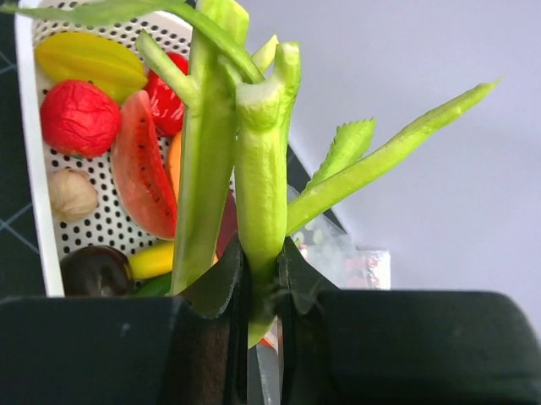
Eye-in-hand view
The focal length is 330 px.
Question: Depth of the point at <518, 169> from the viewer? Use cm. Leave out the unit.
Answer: 51.7

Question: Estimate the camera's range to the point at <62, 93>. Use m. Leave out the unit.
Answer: 0.277

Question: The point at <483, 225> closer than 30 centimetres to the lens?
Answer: No.

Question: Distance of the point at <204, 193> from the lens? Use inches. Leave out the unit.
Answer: 4.9

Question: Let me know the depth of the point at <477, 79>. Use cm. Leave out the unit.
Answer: 45.8

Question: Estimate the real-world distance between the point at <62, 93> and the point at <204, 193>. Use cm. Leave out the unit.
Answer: 23.3

